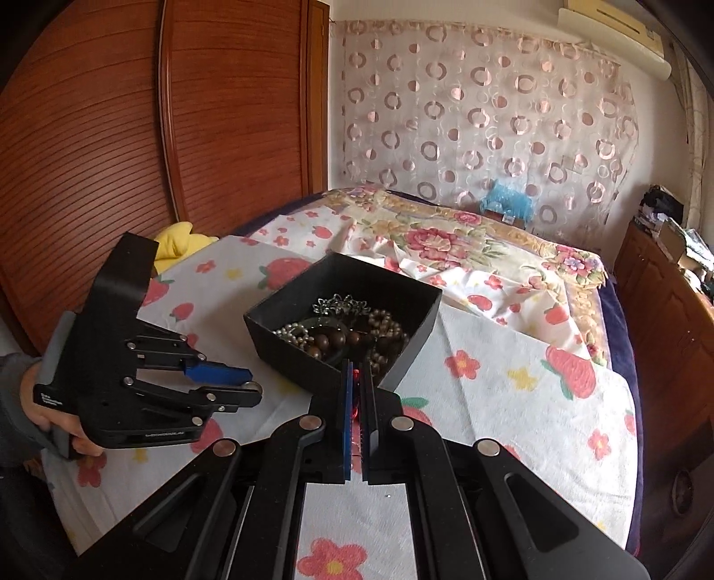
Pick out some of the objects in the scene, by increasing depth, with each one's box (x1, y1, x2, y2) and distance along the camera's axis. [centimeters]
- black box: [244, 253, 442, 395]; 26.3 cm
- yellow cloth: [154, 222, 218, 274]; 56.2 cm
- floral blanket: [250, 206, 591, 360]; 76.3 cm
- floral blanket: [312, 186, 610, 366]; 103.7 cm
- blue plastic bag: [481, 181, 533, 223]; 163.3 cm

